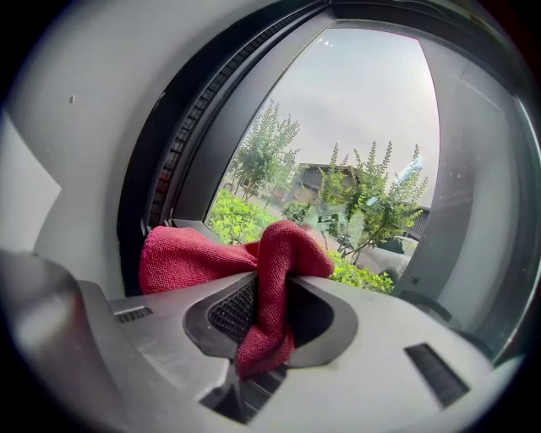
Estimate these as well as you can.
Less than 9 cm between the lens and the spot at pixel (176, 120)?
no
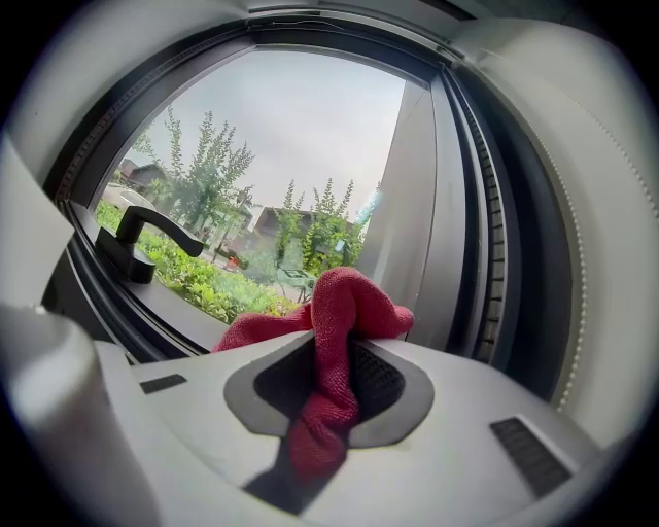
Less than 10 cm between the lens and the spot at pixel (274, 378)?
yes
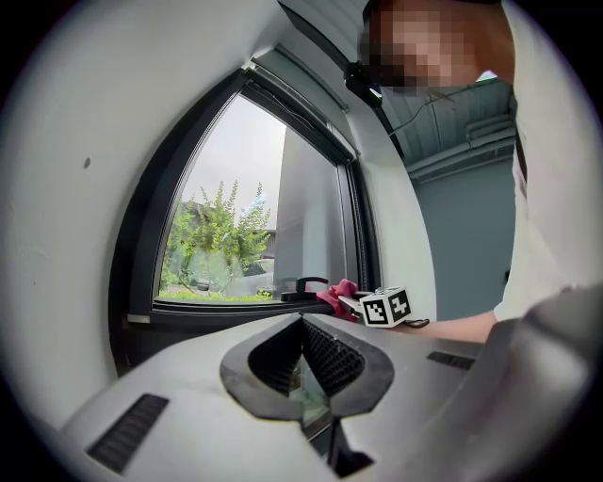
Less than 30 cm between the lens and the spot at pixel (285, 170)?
no
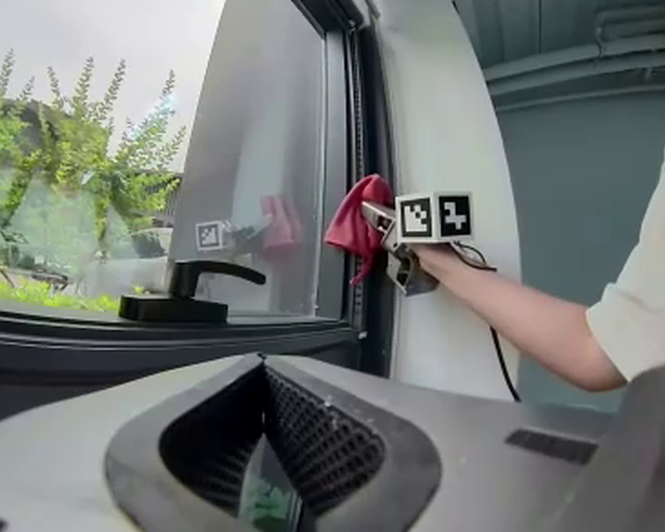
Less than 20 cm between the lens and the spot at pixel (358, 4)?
no
